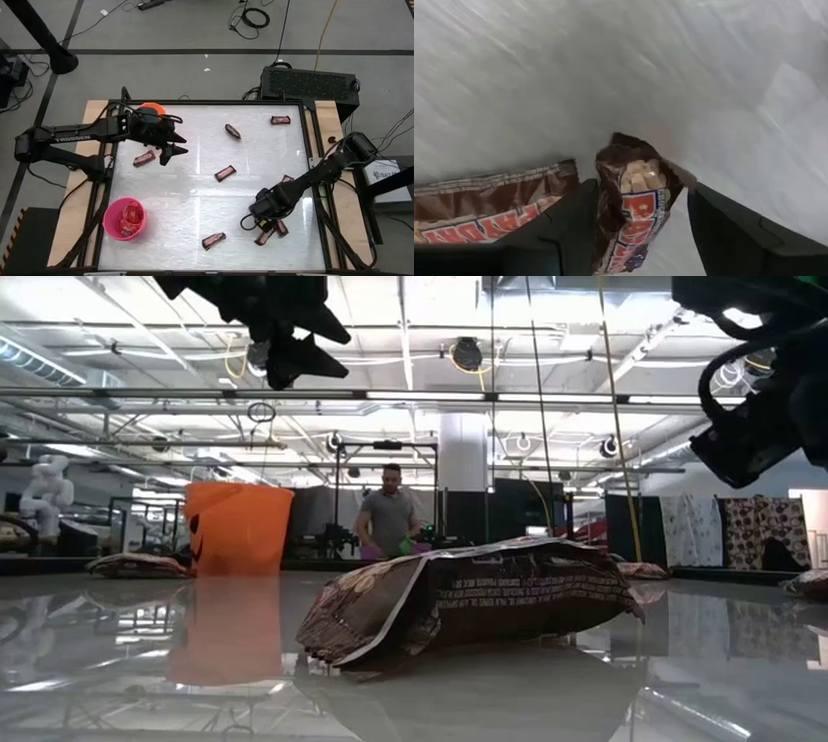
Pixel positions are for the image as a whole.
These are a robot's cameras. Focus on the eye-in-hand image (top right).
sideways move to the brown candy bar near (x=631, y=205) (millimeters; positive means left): +7
